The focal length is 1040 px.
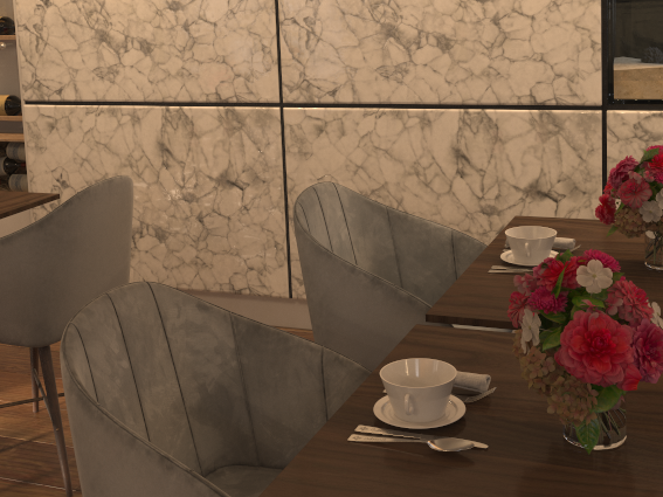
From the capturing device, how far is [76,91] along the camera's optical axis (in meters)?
4.39

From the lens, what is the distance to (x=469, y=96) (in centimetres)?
376

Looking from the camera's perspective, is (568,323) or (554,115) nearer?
(568,323)

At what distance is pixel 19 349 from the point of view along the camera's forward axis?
422cm

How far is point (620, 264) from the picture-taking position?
8.12 ft

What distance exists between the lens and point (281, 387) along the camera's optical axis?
209 centimetres

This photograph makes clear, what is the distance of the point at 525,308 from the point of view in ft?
5.24

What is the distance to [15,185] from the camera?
4693 mm

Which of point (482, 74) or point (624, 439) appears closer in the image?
point (624, 439)

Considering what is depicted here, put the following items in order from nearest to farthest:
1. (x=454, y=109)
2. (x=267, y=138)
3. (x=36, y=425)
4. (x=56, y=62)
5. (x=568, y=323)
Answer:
(x=568, y=323) → (x=36, y=425) → (x=454, y=109) → (x=267, y=138) → (x=56, y=62)

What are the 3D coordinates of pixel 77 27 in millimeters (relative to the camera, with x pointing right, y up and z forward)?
(-1076, 932, 4310)

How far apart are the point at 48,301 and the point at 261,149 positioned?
4.65ft

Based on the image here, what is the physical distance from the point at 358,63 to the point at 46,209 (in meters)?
1.63

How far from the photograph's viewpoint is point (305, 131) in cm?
404

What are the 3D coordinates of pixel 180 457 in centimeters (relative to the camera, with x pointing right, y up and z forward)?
(-29, -39, 204)

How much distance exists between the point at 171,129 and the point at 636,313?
3046 millimetres

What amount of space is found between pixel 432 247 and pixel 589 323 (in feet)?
4.87

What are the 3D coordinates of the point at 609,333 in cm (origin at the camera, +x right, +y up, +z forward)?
(38, -12, 145)

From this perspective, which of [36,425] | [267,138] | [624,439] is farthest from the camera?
[267,138]

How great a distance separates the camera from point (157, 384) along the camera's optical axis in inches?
78.8

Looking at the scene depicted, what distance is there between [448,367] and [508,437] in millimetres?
157

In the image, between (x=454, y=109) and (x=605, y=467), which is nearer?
(x=605, y=467)

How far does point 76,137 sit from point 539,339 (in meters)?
3.29
